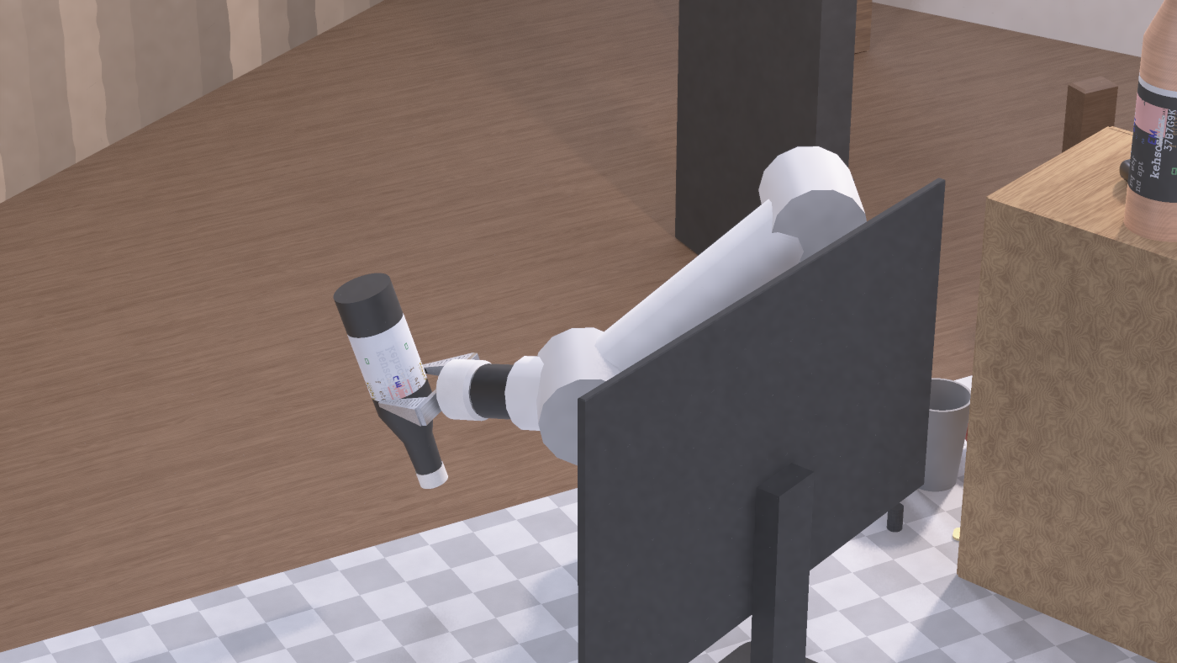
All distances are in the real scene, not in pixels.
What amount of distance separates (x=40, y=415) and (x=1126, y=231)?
100.19 inches

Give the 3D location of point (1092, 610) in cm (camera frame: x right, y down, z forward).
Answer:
(50.4, 27.9, 260.8)

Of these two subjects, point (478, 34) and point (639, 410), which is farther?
point (478, 34)

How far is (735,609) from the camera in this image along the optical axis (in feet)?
7.782

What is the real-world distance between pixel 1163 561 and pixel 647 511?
23.88 inches

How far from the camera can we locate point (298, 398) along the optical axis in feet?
15.004

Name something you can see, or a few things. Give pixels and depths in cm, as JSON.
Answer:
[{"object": "cap", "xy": [895, 518], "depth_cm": 278.1}]

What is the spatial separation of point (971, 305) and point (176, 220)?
158.4 centimetres

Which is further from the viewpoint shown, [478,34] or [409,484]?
[478,34]

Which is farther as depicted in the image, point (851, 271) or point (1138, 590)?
point (1138, 590)

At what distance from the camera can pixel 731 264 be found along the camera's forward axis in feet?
8.278

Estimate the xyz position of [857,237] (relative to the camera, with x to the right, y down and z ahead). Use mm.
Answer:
(242, -84, 2346)

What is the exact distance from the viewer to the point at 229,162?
5458 millimetres

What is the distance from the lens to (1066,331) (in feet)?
8.215

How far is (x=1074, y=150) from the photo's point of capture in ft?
8.566

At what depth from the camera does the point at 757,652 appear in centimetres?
241.0

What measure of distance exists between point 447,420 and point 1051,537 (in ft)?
6.641

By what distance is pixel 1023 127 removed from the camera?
562.2 cm
